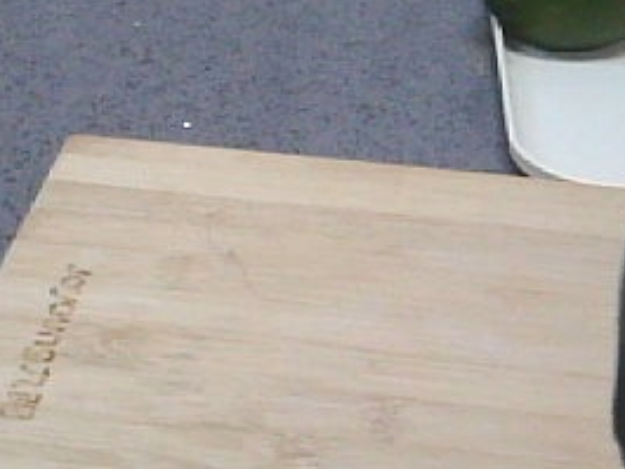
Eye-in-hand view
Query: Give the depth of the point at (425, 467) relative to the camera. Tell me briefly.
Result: The distance from the camera to the point at (425, 467) is 331 millimetres.
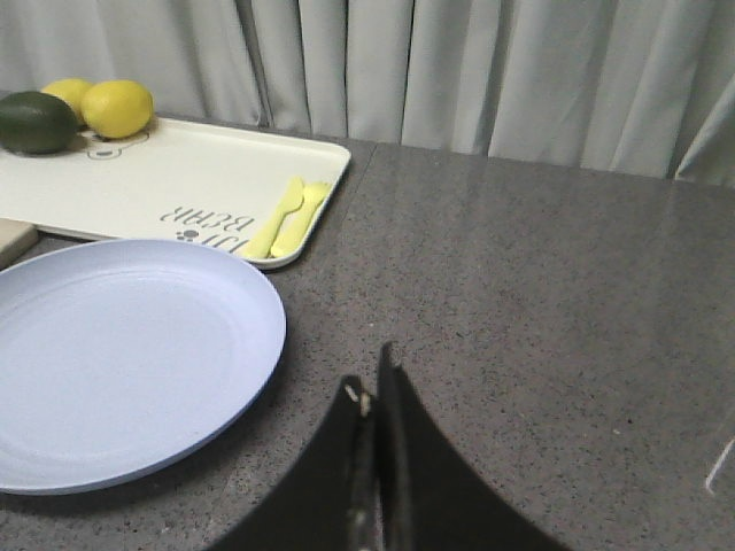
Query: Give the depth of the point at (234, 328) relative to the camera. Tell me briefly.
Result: The distance from the camera to the point at (234, 328) is 414 millimetres.
